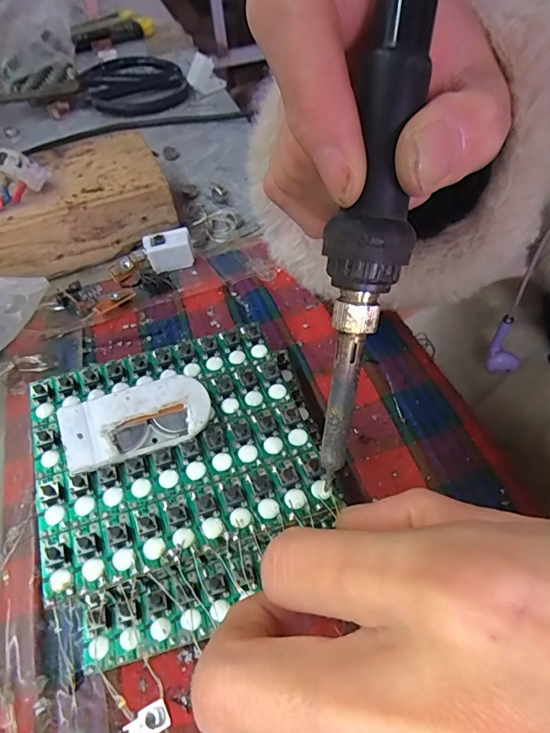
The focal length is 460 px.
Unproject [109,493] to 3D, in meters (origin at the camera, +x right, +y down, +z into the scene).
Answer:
(-0.056, 0.043, 0.152)

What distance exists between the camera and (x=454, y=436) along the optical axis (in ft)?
0.631

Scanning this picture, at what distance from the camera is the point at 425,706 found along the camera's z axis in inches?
2.66

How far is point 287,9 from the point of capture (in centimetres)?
10.5

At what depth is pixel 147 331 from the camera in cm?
24.6

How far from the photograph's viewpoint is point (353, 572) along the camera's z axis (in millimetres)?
85

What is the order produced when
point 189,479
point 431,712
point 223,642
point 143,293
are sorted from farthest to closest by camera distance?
point 143,293
point 189,479
point 223,642
point 431,712

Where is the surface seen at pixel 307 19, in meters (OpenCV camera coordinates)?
(0.007, -0.073, 0.105)

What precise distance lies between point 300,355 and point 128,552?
0.122 metres

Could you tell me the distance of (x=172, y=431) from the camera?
0.530 feet

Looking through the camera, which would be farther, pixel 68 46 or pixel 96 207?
pixel 68 46

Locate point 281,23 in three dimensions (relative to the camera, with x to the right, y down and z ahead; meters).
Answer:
(0.001, -0.073, 0.106)

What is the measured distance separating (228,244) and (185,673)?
236mm

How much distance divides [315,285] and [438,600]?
0.168m

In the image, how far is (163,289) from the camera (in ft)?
0.871

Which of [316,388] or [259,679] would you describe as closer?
[259,679]

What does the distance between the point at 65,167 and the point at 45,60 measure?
0.958ft

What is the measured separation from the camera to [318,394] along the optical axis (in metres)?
0.214

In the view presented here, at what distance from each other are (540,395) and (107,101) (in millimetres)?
445

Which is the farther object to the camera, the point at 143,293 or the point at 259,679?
the point at 143,293

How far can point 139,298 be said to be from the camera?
0.262 m

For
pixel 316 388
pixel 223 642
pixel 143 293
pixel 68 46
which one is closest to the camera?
pixel 223 642

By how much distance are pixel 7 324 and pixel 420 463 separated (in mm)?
195
